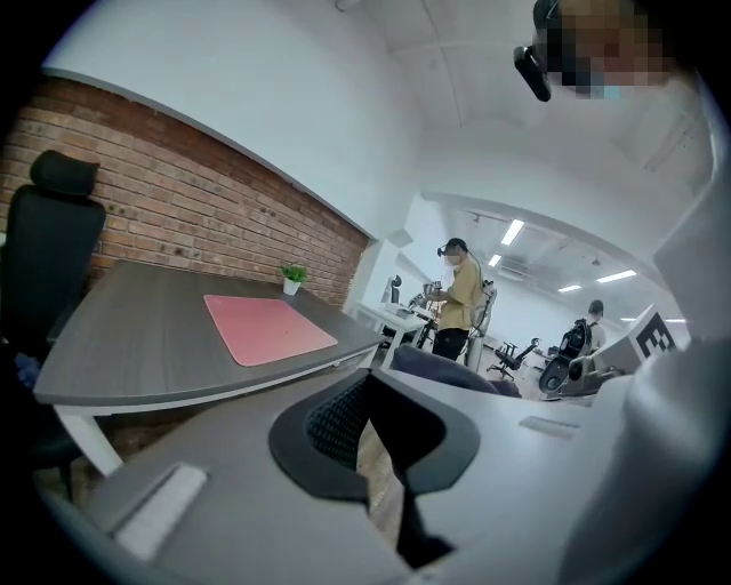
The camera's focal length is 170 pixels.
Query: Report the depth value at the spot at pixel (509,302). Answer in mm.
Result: 4435
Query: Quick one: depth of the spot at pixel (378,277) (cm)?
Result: 190.1
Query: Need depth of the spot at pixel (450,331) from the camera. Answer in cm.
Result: 128.1
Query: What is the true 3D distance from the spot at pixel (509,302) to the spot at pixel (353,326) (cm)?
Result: 569.2
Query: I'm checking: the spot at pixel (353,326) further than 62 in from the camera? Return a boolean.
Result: False
